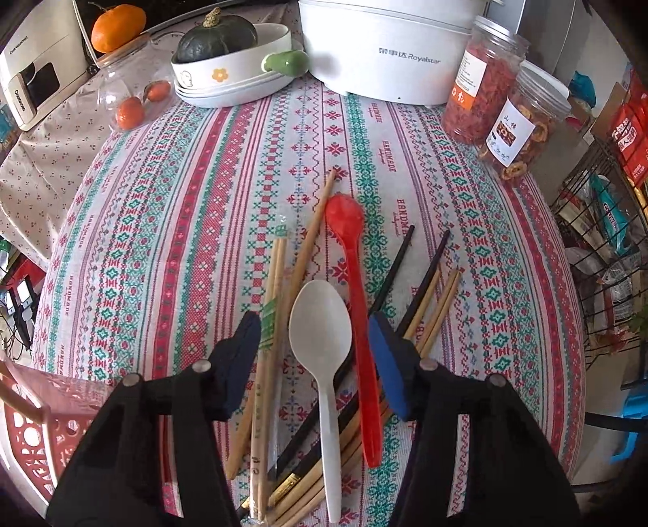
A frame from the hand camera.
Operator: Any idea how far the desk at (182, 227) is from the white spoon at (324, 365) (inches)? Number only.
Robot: 5.8
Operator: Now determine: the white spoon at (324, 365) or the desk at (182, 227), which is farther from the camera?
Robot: desk
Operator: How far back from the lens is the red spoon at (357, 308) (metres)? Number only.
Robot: 0.145
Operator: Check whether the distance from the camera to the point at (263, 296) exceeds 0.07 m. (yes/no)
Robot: yes
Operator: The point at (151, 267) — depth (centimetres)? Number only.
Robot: 16.4
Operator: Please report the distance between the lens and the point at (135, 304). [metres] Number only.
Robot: 0.154
